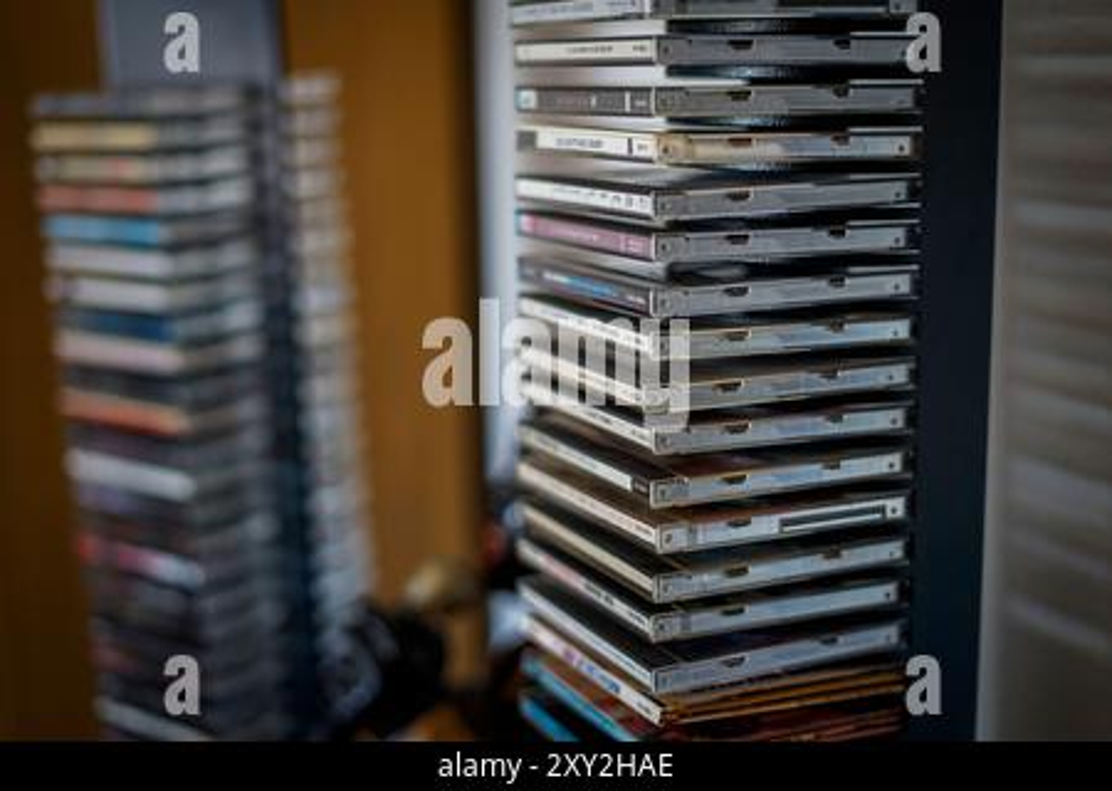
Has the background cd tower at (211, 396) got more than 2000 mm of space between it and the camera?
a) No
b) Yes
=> a
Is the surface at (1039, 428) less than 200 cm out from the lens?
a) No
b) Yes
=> b
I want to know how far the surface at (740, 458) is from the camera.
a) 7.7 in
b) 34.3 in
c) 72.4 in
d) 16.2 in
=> b
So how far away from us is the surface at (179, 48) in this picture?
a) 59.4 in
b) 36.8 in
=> b
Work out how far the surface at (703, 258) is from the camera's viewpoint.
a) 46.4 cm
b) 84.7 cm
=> b
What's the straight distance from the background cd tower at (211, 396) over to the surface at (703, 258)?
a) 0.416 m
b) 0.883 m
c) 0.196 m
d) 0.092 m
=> a
